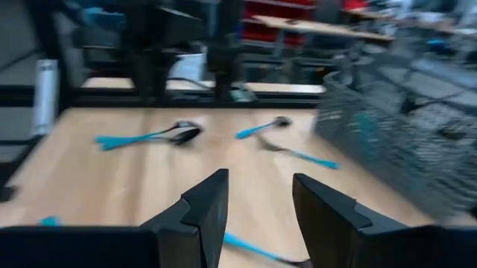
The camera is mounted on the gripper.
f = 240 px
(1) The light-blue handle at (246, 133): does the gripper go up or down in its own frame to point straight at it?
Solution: The gripper should go down.
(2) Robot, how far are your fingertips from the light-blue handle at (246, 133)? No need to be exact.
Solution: I estimate 42 cm.
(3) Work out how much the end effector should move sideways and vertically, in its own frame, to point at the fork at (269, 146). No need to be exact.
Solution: The sideways and vertical offset from the gripper's axis to the fork at (269, 146) is 5 cm right and 15 cm down.
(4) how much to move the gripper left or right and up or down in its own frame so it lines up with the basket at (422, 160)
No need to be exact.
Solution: It's 28 cm right and 12 cm down in the gripper's frame.
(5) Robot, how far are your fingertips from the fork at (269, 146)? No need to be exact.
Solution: I estimate 40 cm.
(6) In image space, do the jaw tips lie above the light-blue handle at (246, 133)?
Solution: No.
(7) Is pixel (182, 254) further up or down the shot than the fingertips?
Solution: In the shot, pixel (182, 254) appears further down.
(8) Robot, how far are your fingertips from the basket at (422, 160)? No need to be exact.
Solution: I estimate 39 cm.
